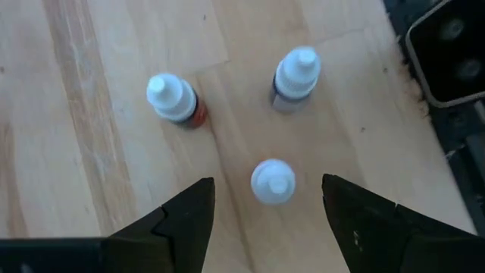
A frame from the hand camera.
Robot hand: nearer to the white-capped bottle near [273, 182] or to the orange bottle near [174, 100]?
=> The white-capped bottle
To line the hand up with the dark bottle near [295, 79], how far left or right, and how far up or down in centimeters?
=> 0.9 centimeters to the right and 4.5 centimeters up
